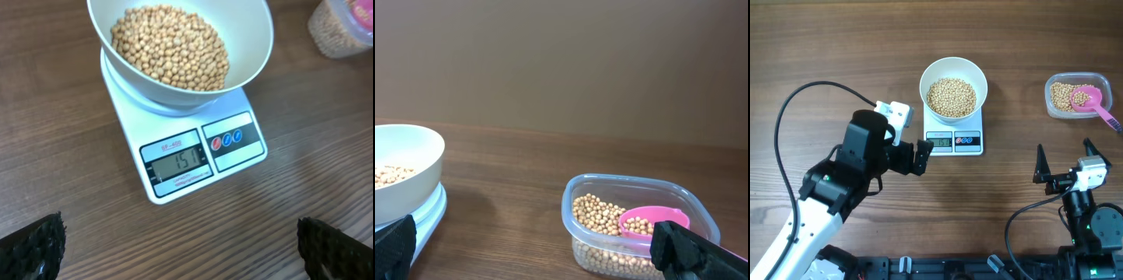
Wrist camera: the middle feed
1. Depth reading at the tub at <626, 178>?
34.0 cm
2. Give me the difference in range between the surface at <659, 83> and the surface at <739, 204>, the first being farther.
14.4 cm
3. Compared with the surface at <523, 260>, is the surface at <572, 56> closer to the camera? Write 1 for yes and 0 for no.
0
